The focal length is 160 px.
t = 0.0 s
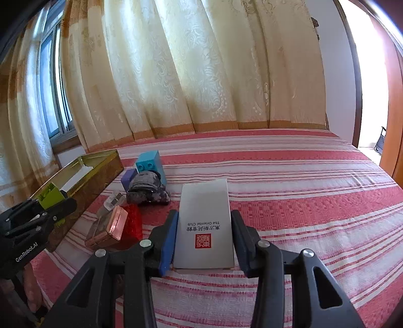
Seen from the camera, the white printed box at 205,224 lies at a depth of 105 mm.
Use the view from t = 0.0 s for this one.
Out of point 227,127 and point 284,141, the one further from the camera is point 227,127.
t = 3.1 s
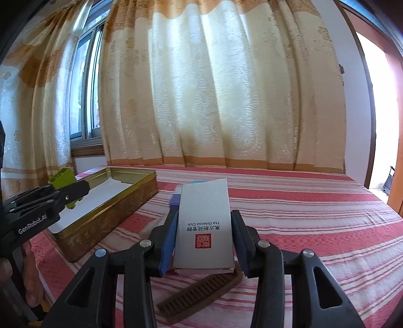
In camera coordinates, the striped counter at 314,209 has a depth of 256 mm.
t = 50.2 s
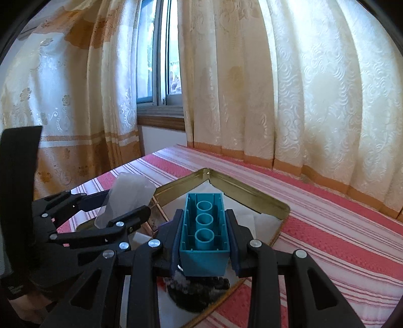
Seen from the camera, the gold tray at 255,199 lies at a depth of 266 mm.
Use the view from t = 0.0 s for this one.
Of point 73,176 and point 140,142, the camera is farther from point 140,142.
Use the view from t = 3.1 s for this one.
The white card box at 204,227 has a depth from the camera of 104 mm.
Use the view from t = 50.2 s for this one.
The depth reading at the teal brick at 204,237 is 102 mm.
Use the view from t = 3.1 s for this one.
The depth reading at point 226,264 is 83 mm.
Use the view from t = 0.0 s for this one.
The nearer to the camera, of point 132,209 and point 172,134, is point 132,209.
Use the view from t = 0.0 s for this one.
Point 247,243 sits 76 mm from the camera.
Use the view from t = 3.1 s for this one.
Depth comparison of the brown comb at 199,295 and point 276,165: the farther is point 276,165.
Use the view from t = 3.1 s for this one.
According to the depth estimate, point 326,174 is 457 mm from the camera.
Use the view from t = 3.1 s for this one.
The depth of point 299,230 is 207 mm.
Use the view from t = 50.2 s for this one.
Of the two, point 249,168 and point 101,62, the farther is point 101,62.
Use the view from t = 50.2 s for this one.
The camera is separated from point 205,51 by 363 mm.
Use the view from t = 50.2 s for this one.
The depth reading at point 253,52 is 293 mm.
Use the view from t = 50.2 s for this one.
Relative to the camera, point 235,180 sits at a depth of 291 mm.
